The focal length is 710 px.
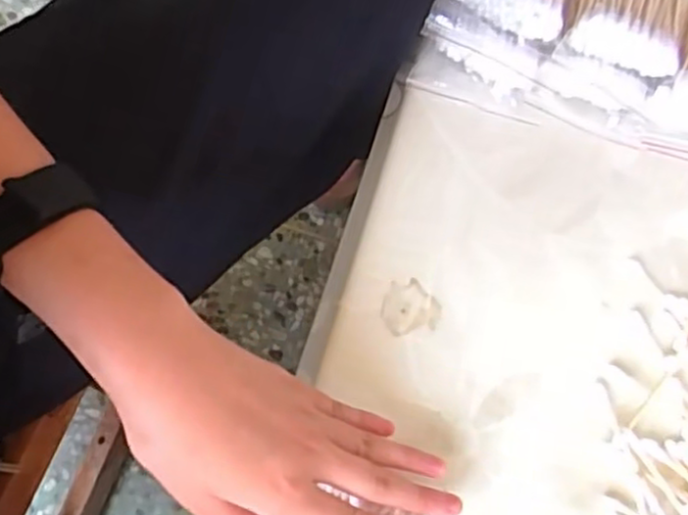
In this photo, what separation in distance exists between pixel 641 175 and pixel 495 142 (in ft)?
0.29

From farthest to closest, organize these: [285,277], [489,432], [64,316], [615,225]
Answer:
[285,277]
[615,225]
[489,432]
[64,316]

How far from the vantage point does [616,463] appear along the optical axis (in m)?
0.38

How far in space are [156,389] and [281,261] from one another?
536mm

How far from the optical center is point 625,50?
400 millimetres

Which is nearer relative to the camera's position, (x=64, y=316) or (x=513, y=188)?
(x=64, y=316)

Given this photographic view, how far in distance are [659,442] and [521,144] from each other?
0.17 metres

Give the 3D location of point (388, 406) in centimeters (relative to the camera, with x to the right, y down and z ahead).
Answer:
(2.2, 7.7, 37.3)

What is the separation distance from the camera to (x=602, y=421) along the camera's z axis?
0.38 m

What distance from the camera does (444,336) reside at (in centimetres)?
38.5

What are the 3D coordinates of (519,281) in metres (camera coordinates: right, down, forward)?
(0.095, 0.013, 0.398)

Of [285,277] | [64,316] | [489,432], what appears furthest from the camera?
[285,277]

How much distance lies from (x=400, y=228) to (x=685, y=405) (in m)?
0.17

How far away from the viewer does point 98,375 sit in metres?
0.27

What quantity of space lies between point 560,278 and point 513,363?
56 millimetres

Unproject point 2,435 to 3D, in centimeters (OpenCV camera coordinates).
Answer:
(-21.1, 11.0, 42.2)

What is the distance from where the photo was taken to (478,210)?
1.326 ft

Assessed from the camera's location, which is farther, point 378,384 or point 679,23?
point 679,23

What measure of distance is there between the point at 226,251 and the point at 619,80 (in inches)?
10.18

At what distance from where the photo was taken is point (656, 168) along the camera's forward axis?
42.8 centimetres

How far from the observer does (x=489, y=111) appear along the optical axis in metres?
0.41

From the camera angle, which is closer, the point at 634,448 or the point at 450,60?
the point at 634,448

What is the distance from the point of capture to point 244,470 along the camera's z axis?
288 millimetres
